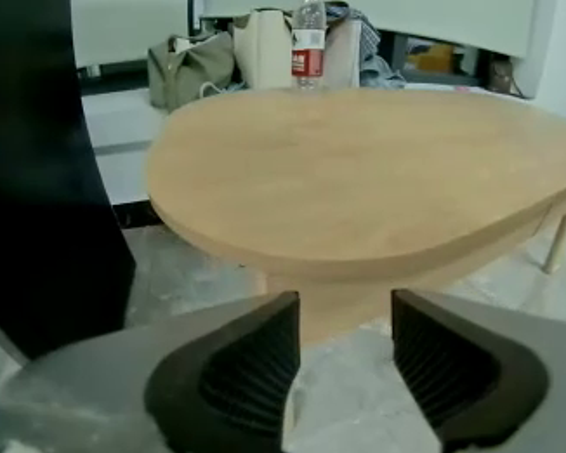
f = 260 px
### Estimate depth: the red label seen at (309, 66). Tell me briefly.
Measured from the camera, the red label seen at (309, 66) is 0.422 meters away.

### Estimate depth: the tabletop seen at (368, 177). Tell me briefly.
Measured from the camera, the tabletop seen at (368, 177) is 0.216 meters away.

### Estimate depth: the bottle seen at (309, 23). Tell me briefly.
Measured from the camera, the bottle seen at (309, 23) is 0.374 meters away.

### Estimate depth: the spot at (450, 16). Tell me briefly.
Measured from the camera, the spot at (450, 16) is 0.774 meters away.

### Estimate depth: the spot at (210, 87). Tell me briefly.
Measured from the camera, the spot at (210, 87) is 0.633 meters away.

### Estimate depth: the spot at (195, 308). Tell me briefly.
Measured from the camera, the spot at (195, 308) is 0.640 meters away.

